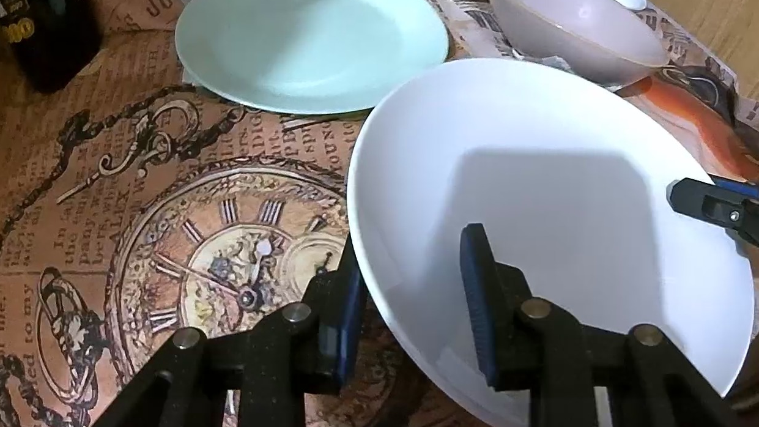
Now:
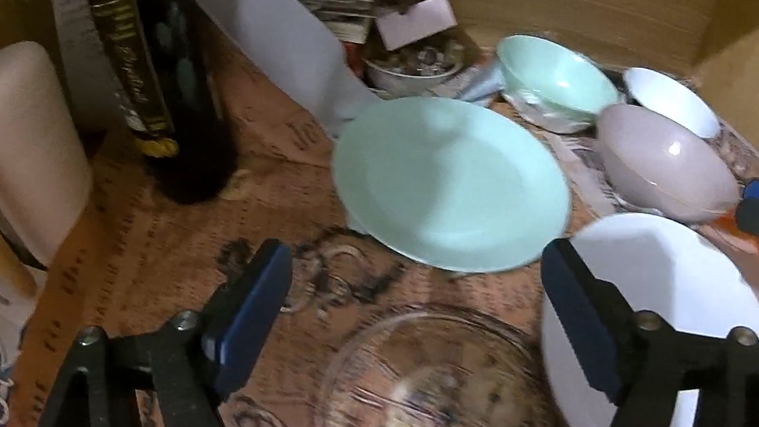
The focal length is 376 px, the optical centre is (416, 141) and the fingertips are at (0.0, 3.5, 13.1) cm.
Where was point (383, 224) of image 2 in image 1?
[220, 76]
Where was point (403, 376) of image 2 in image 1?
[209, 239]
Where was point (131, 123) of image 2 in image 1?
out of view
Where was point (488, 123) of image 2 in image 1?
out of view
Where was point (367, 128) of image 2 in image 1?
out of view
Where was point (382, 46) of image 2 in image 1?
out of view
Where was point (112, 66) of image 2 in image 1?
out of view
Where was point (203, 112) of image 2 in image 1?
out of view
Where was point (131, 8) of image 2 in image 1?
out of view
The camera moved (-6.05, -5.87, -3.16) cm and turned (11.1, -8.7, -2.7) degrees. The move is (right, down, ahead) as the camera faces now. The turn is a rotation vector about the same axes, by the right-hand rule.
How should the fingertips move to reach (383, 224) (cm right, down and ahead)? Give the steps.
Match in image 1: (220, 76)
Lens distortion: too large to triangulate
Estimated depth ≈ 24.2 cm
Right of the camera = (x − centre x) × depth ÷ focal length = (383 − 416) × 24.2 ÷ 376 = -2.1 cm
Down from the camera = (y − centre y) × depth ÷ focal length = (224 − 141) × 24.2 ÷ 376 = 5.3 cm
Offset = (right, down, depth) − fingertips = (-2.1, 5.3, 24.2) − (0.0, 3.5, 13.1) = (-2.1, 1.8, 11.1) cm
Between the fingers? no
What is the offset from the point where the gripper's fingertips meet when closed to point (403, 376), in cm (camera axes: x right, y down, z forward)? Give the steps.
Match in image 1: (209, 239)
Lens distortion: too large to triangulate
Estimated depth ≈ 16.7 cm
Right of the camera ≈ -0.6 cm
Down from the camera ≈ 12.2 cm
Offset = (right, down, depth) − fingertips = (-0.6, 12.2, 16.7) − (0.0, 3.5, 13.1) = (-0.6, 8.7, 3.6) cm
Between the fingers? no
